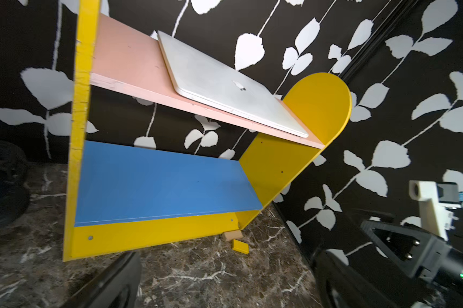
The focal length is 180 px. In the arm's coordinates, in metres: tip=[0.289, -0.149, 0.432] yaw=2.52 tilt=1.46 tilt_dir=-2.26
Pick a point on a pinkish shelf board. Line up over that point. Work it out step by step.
Pinkish shelf board: at (129, 71)
Spot straight below the gripper: below the picture
Offset right in the picture ≈ -0.125 m
Offset up in the picture ≈ 0.178 m
Picture right, in the arm's axes = (cos(yaw), sin(yaw)) = (cos(2.52), sin(2.52)) = (-0.813, 0.582)
Picture up, in the arm's axes = (-sin(yaw), cos(yaw)) = (-0.582, -0.813)
Move = offset right × picture right + offset up × picture up = -0.125 × (-0.813, 0.582) + 0.178 × (-0.582, -0.813) = (-0.002, -0.217) m
Goal = tip + move = (0.289, -0.149) + (-0.002, -0.217) = (0.287, -0.366) m
Distance to move = √((-0.002)² + (-0.217)²) = 0.217 m
Lined up before moving (within 0.02 m)? 0.217 ≥ 0.02, so no
